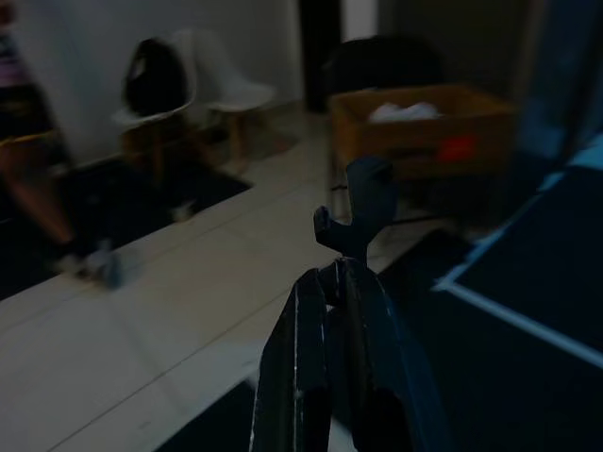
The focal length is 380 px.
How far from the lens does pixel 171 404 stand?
3.270ft

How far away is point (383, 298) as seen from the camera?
0.085m

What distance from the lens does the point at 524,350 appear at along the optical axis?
100.4 centimetres

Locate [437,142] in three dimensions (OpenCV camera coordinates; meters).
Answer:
(0.353, -0.216, 1.001)

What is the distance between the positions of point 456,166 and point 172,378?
0.961 metres

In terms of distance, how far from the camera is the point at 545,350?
3.279ft

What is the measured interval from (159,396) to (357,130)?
85.3cm

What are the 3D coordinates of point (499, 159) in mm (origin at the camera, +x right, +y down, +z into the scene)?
(535, -181, 1042)

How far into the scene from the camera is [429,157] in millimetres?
1022

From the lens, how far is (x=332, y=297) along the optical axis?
0.103 m

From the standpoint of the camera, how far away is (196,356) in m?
1.109

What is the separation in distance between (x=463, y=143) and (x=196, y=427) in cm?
97.3

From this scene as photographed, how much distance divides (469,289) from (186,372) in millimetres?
874

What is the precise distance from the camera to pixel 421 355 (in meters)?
0.075

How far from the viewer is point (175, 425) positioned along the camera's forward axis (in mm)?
952

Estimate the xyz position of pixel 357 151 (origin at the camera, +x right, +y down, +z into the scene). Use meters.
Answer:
(0.143, -0.191, 0.992)
